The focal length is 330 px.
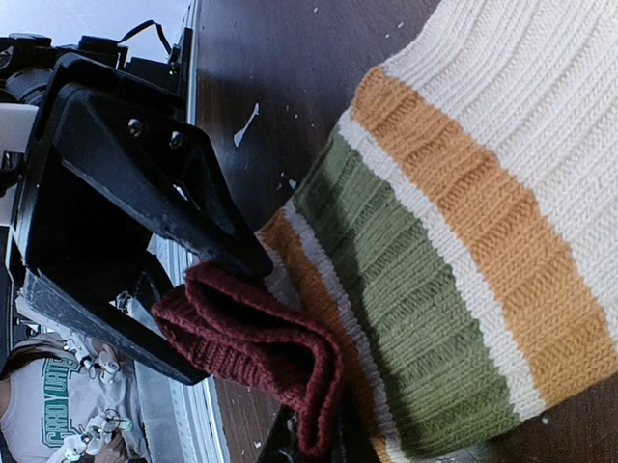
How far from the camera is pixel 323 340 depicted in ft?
0.254

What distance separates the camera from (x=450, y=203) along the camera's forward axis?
2.49 inches

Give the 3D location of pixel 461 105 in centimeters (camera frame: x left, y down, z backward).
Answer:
(-3.2, -2.7, -6.2)

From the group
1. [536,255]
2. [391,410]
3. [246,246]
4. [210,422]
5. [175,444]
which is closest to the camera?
[536,255]

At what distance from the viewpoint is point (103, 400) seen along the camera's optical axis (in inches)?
31.94

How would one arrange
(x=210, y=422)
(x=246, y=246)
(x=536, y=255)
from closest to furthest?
(x=536, y=255) → (x=246, y=246) → (x=210, y=422)

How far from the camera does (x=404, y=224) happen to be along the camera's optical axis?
7.3 centimetres

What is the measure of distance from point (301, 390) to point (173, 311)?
0.045 meters

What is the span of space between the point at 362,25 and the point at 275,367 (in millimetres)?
113

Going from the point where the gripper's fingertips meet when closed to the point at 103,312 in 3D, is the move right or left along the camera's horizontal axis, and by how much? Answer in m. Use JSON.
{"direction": "left", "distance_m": 0.074}

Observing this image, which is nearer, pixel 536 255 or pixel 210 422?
pixel 536 255

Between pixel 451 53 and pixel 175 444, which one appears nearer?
pixel 451 53

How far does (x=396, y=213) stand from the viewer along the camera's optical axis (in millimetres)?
75

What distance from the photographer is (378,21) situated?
3.70 inches

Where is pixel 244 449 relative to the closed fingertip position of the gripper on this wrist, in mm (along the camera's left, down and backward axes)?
(41, 71, -65)

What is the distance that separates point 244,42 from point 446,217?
0.188 m

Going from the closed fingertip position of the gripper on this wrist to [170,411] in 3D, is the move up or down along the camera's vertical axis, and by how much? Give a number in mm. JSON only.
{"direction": "down", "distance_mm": 139}

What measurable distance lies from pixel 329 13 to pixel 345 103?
0.158 ft

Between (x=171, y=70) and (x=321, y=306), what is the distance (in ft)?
1.138

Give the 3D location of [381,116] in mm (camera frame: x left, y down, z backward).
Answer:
(-17, -28, -77)

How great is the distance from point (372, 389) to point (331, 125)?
0.280 feet

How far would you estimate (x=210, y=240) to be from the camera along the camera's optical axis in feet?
0.278

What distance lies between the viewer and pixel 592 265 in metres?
0.040

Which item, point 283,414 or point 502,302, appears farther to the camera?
point 283,414

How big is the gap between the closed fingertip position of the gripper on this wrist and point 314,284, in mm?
39

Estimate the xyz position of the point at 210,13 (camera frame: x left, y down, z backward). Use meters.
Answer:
(0.111, -0.231, -0.288)

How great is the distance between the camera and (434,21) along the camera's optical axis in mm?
67
